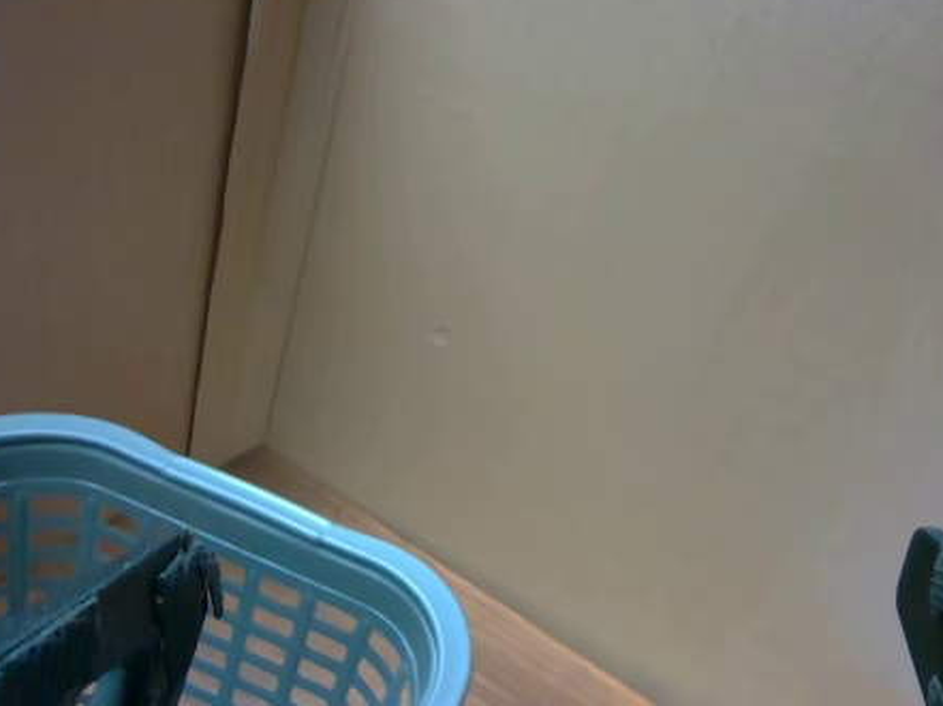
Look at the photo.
1. Say how far the tool tip is from the blue basket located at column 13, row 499. Roughly is fine. Spell it out.
Forty-two centimetres.
